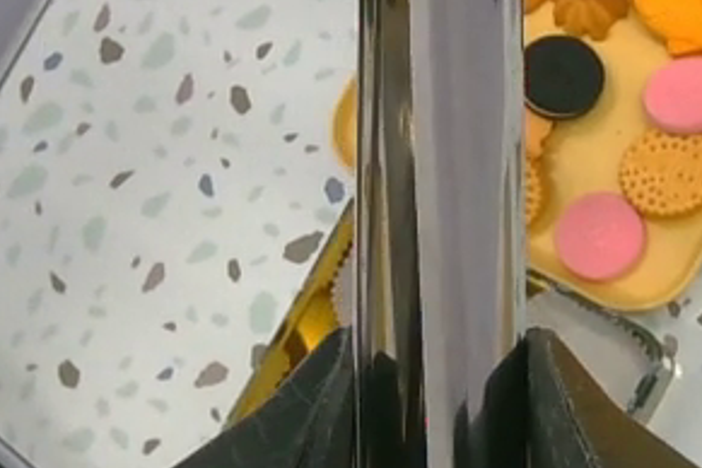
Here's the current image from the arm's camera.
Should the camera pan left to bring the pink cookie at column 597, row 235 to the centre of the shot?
no
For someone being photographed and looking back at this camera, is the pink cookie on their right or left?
left
